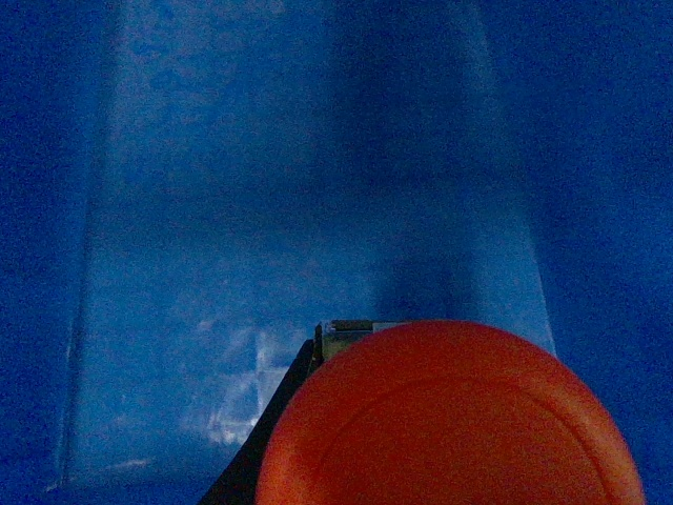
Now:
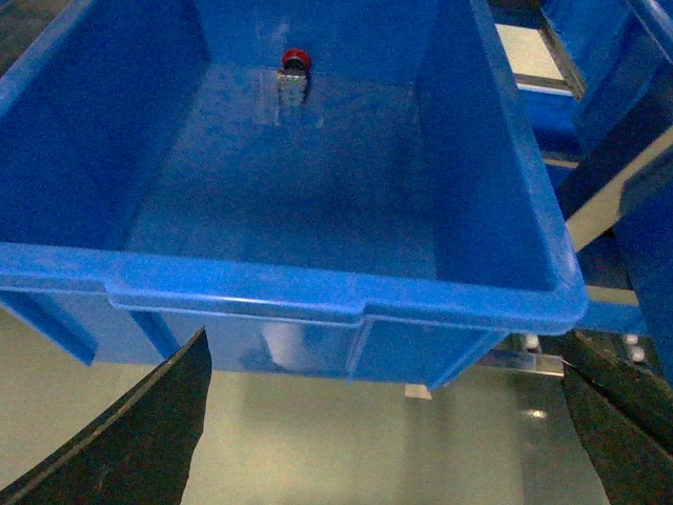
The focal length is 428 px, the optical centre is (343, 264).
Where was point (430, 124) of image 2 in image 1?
[504, 6]
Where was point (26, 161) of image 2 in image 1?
out of view
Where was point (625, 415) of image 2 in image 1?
on the gripper
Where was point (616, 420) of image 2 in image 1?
on the gripper
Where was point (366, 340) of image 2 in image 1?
out of view
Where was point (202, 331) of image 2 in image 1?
on the gripper
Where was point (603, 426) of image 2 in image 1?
on the gripper
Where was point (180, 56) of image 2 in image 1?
out of view
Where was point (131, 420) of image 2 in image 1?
on the gripper
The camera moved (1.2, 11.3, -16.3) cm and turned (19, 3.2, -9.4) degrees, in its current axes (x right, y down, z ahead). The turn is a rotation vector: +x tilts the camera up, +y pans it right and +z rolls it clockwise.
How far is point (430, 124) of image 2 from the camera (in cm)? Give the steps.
In image 1: (504, 6)
Lens distortion: small
Without the rotation = (504, 6) rotated by (-19, -3.2, 9.4) degrees = (484, 198)
Shift in y = 198 - 124 = 74 px
Pixels from centre = 198 - 264 = -66 px
Depth = (focal length × move down - pixels from centre × move ahead) / shift = (428 × 11.3 - (-66) × (-16.3)) / 74 = (4836.4 - 1075.8) / 74 = 3760.6 / 74 = 50.8 cm
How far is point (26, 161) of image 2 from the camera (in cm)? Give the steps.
In image 1: out of view, so can't triangulate
Estimated depth ≈ 27.8 cm
